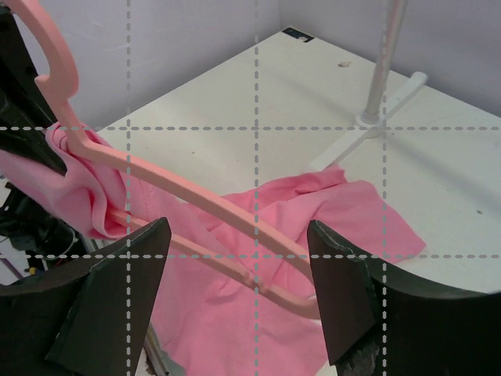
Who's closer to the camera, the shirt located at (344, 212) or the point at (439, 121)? Going with the shirt located at (344, 212).
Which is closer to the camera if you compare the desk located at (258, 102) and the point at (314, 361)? the point at (314, 361)
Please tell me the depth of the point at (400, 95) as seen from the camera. Roughly 64.0 centimetres.
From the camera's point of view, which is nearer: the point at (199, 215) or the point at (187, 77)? Looks like the point at (199, 215).
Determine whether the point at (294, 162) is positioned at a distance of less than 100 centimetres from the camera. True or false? True
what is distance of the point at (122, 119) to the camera Around 78.6 centimetres.
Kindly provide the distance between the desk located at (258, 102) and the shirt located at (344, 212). My estimate is 36.9 centimetres.
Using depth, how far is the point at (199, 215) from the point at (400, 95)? They're about 48.4 centimetres apart.
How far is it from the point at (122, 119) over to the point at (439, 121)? The distance is about 72.9 centimetres.
